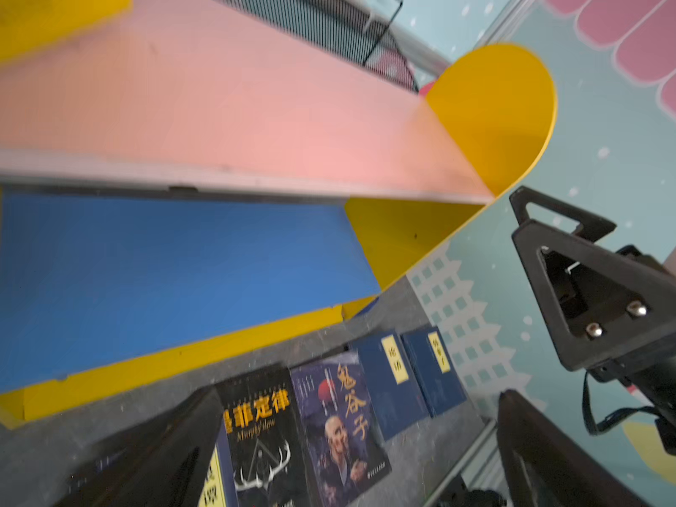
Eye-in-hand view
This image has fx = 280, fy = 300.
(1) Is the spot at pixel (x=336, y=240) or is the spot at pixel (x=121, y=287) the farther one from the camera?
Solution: the spot at pixel (x=336, y=240)
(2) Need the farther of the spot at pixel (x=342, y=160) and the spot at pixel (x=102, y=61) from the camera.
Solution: the spot at pixel (x=342, y=160)
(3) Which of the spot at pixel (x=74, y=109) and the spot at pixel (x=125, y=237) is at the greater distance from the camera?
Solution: the spot at pixel (x=125, y=237)
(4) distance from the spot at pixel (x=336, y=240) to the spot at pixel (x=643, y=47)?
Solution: 64.0 centimetres
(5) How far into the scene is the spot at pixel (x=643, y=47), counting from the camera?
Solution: 46.4 centimetres
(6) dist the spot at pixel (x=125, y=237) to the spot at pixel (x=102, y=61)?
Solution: 27.1 centimetres
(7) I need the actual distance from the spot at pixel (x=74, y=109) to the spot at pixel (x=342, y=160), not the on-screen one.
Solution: 15.5 centimetres
